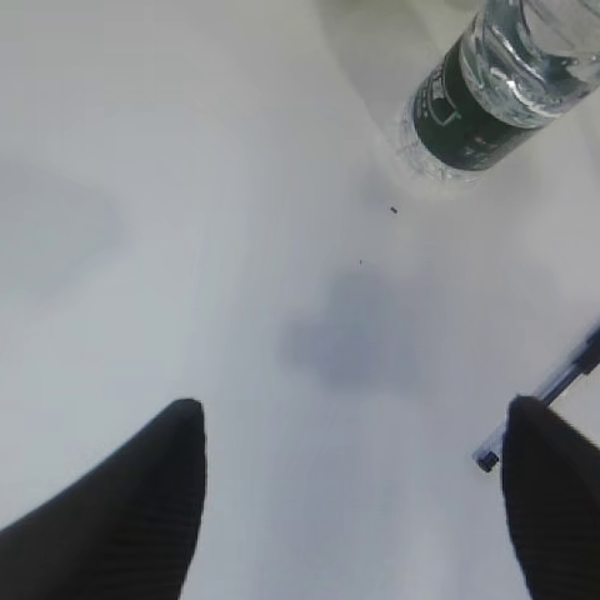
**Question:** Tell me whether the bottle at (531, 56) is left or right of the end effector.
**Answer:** right

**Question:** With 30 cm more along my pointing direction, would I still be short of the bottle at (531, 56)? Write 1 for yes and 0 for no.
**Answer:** 0

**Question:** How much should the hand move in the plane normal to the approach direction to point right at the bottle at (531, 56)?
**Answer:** right 7.1 cm and up 6.7 cm

